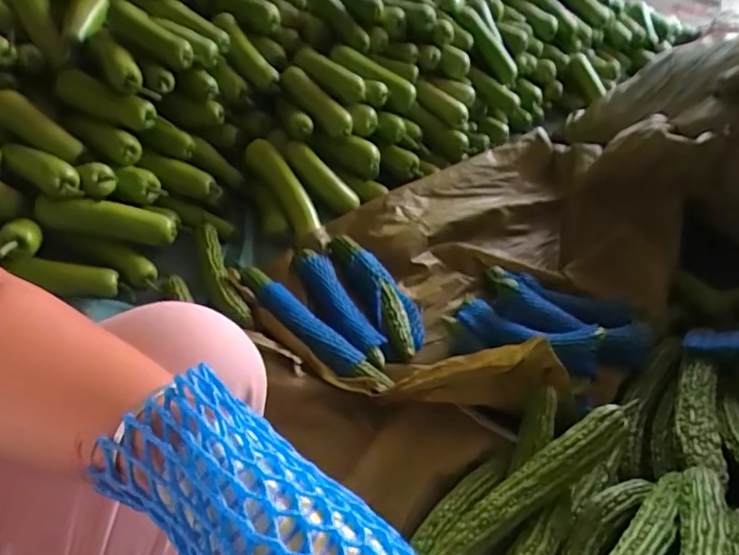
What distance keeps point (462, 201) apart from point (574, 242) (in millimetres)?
260

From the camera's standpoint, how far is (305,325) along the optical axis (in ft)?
2.787

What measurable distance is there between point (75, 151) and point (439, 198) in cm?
72.0

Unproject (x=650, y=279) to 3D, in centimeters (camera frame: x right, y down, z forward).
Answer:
(54.8, 0.4, 100.8)

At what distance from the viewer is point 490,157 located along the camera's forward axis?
125.3cm

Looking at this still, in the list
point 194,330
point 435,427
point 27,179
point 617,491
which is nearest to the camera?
point 194,330

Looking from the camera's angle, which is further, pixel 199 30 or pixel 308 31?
pixel 308 31

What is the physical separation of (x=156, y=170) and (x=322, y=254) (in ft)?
1.245

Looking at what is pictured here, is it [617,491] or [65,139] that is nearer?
[617,491]

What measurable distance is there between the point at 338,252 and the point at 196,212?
29.1 cm

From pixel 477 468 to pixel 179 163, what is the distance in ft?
2.563

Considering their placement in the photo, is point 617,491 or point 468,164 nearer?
point 617,491

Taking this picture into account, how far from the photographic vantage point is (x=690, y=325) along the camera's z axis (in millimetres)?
887

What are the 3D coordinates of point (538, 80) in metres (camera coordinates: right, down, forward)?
(0.492, -0.574, 1.509)

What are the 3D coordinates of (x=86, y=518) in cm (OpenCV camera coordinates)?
(-16.5, 14.1, 30.3)

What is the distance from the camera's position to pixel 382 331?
2.916 feet

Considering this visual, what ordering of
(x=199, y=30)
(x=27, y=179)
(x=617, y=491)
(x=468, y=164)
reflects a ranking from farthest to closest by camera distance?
(x=468, y=164), (x=199, y=30), (x=27, y=179), (x=617, y=491)

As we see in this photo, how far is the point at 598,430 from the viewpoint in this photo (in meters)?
0.605

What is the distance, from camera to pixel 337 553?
0.217 metres

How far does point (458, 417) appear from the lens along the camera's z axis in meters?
0.718

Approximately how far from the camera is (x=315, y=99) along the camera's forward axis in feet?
3.425

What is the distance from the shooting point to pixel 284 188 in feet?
3.413

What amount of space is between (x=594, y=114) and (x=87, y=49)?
111.8 cm
